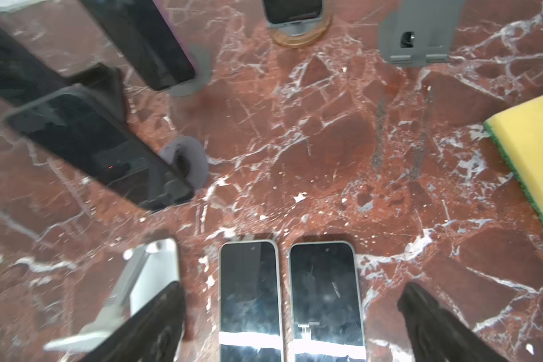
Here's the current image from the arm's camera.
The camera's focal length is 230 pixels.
Is the strip of image to the left of the empty white stand at column 147, row 274 narrower than the strip to its right?
yes
If I poke the empty white stand at column 147, row 274 on its left side, will it slide toward the centre of the photo?
yes
To move the empty grey stand at column 424, row 14 to the centre of the picture, should it be slid left or right?
left
